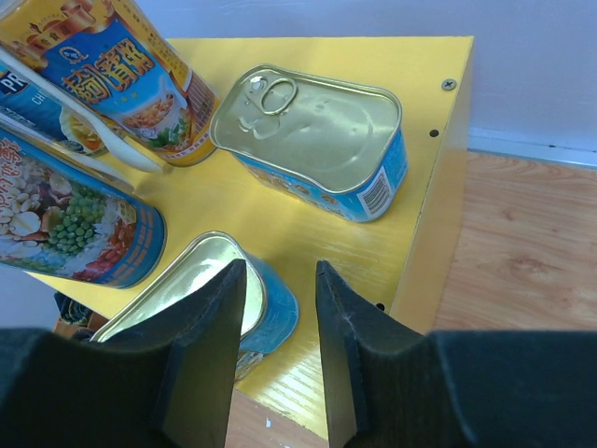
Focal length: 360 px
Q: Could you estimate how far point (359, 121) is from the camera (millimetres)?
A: 168 millimetres
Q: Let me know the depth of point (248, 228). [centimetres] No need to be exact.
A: 23 centimetres
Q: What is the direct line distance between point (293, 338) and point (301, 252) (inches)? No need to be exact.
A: 2 inches
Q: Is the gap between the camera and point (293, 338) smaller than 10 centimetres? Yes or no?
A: no
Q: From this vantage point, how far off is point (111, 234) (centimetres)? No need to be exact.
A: 21 centimetres
